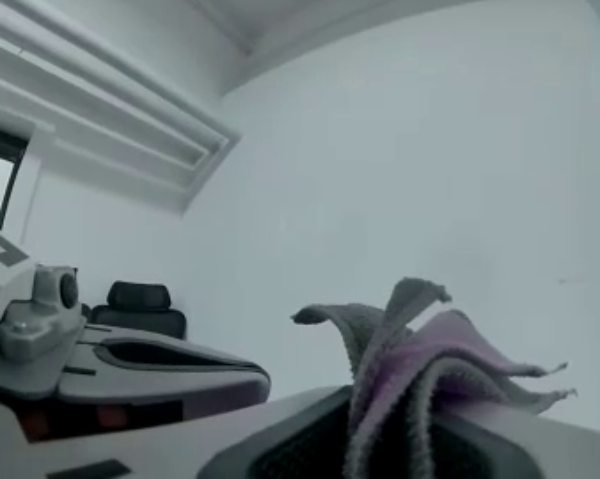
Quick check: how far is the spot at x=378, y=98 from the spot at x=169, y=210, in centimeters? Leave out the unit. 148.5
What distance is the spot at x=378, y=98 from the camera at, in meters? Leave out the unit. 1.095
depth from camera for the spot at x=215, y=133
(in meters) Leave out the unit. 1.644
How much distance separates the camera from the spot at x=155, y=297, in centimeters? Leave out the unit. 156.6
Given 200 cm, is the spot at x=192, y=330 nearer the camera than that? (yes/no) Yes
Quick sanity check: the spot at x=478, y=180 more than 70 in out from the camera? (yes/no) No
